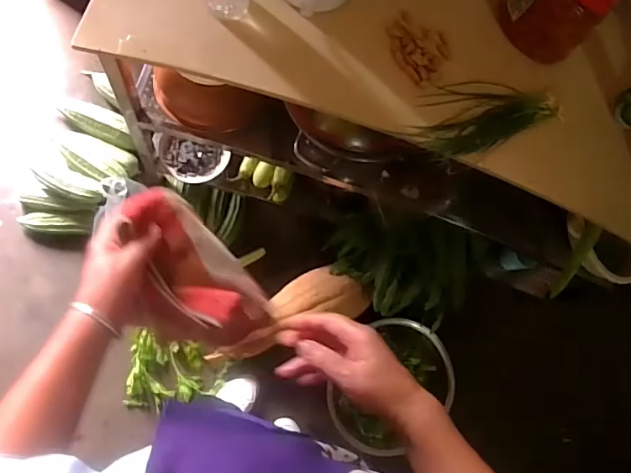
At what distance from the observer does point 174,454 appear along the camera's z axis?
0.940 ft

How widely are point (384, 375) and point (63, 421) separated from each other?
0.984ft

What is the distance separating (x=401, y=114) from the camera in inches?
27.81

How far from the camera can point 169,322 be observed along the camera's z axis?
1.685 ft

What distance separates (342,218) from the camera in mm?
1372

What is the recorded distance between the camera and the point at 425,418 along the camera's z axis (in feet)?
1.442

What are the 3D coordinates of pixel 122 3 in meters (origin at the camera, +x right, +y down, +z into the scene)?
(-0.262, -0.347, 0.662)

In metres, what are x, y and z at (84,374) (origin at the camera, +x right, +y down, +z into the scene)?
(-0.211, 0.128, 0.432)

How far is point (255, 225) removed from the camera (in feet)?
4.865

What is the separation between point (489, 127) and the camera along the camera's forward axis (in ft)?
2.434

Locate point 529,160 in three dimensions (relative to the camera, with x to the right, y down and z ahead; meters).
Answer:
(0.333, -0.118, 0.744)

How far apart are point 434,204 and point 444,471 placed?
70.1 cm

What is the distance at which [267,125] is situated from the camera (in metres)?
1.050

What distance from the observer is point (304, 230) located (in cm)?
161.2
